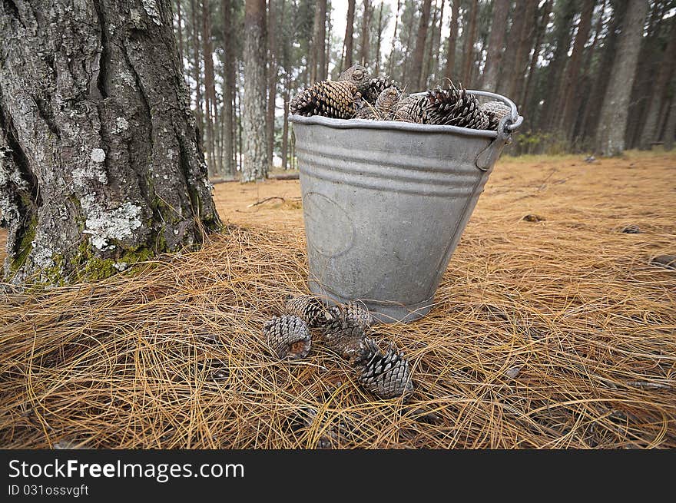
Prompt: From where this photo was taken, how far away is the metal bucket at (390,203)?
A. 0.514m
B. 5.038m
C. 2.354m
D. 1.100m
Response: A.

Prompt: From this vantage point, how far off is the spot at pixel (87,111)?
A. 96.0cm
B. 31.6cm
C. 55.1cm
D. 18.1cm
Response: C.

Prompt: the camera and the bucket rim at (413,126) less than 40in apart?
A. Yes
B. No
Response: A.

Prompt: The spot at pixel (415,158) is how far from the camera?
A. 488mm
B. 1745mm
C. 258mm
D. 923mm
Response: A.

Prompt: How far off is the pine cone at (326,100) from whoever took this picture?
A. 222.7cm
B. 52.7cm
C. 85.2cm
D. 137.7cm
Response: B.

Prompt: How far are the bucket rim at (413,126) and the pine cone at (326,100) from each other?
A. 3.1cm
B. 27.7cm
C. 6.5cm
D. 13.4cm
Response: D.

